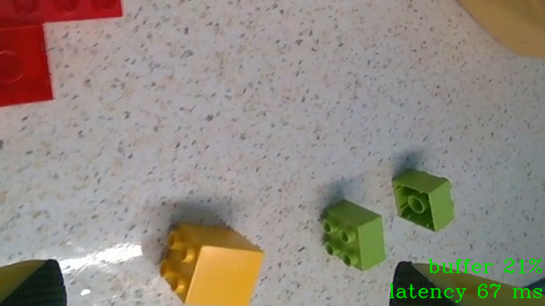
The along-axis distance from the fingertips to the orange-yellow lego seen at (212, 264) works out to 10.6 cm.
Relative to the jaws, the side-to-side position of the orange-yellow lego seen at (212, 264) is 0.7 cm left.
